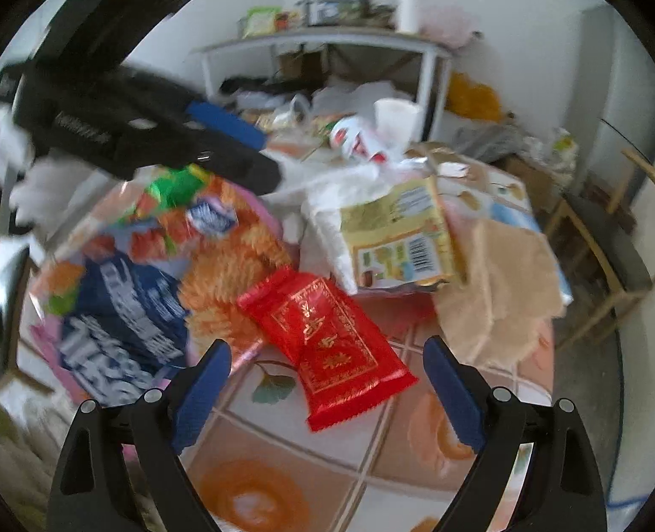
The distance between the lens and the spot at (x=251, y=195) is 0.202m.
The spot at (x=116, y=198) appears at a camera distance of 0.324m.
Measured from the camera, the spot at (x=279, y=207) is 0.202m away.
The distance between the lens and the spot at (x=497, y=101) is 1.143m.
